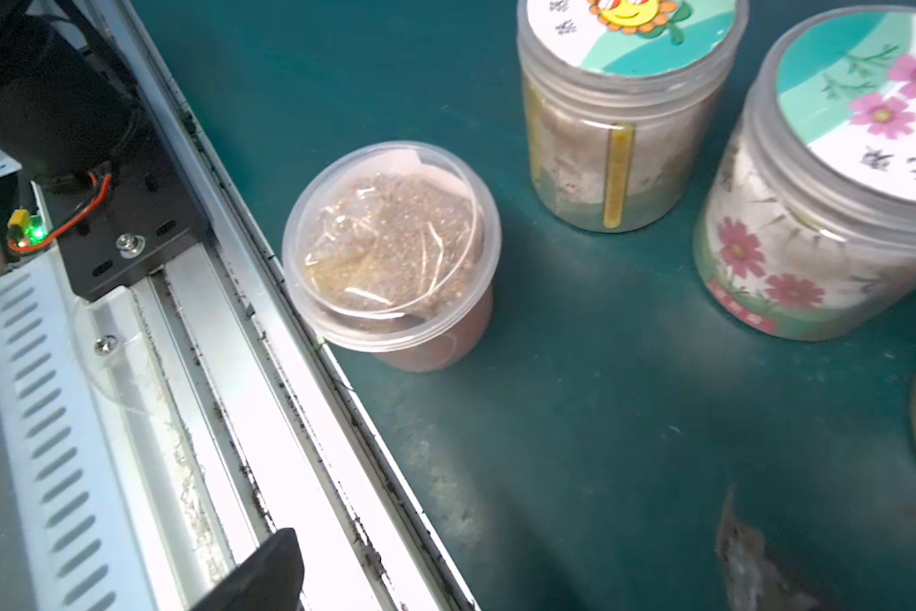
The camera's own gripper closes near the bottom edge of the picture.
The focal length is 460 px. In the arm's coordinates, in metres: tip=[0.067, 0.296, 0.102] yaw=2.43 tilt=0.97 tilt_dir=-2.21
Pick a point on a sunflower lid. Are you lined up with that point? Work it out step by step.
Sunflower lid: pixel (629, 9)
Spot straight below the gripper: (530, 566)
Gap right in the picture ≈ 0.045 m
Gap up in the picture ≈ 0.176 m
Picture right, in the arm's axes = (cos(yaw), sin(yaw)) = (cos(2.43), sin(2.43)) = (-0.757, 0.653)
Picture up, in the arm's axes = (-sin(yaw), cos(yaw)) = (-0.653, -0.757)
Move = gap right × picture right + gap up × picture up = 0.045 × (-0.757, 0.653) + 0.176 × (-0.653, -0.757) = (-0.149, -0.104) m
New position = tip + move = (0.067, 0.296) + (-0.149, -0.104) = (-0.082, 0.192) m
Distance to move = √((-0.149)² + (-0.104)²) = 0.182 m
Lined up (within 0.02 m)? 0.182 ≥ 0.02, so no
